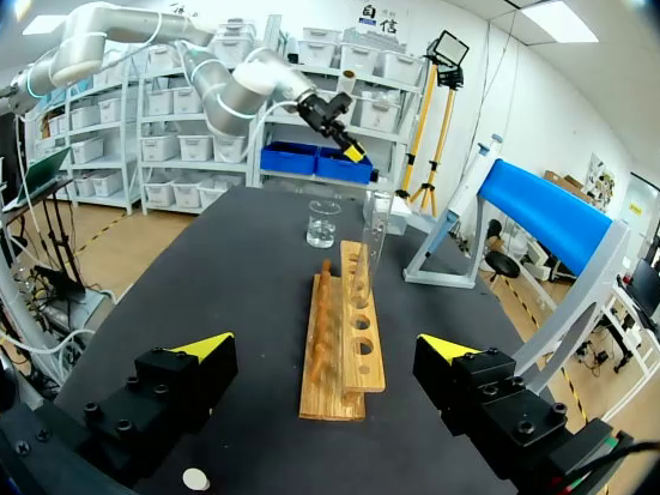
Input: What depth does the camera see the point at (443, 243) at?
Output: 0.64 m.
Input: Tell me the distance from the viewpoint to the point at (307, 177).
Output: 1.91 m.
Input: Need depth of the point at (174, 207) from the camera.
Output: 2.00 m.
